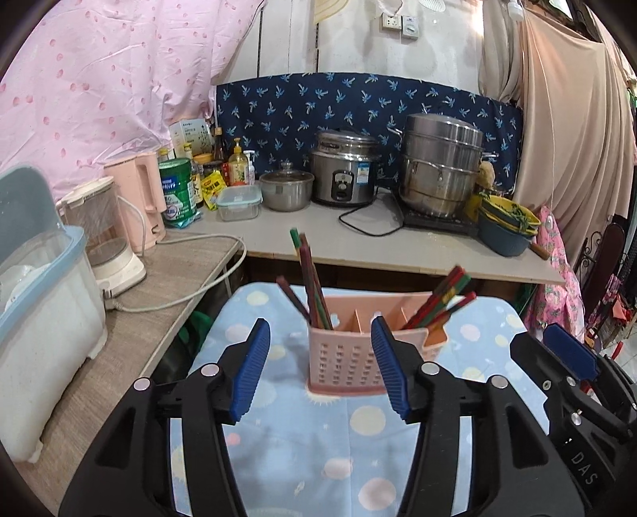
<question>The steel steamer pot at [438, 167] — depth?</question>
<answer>Its depth is about 0.625 meters.</answer>
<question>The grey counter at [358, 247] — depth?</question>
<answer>Its depth is about 0.631 meters.</answer>
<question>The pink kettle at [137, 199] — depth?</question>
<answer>Its depth is about 0.461 meters.</answer>
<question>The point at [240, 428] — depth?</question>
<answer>Its depth is about 0.266 meters.</answer>
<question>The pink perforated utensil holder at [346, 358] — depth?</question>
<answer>Its depth is about 0.275 meters.</answer>
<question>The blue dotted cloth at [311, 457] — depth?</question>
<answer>Its depth is about 0.236 meters.</answer>
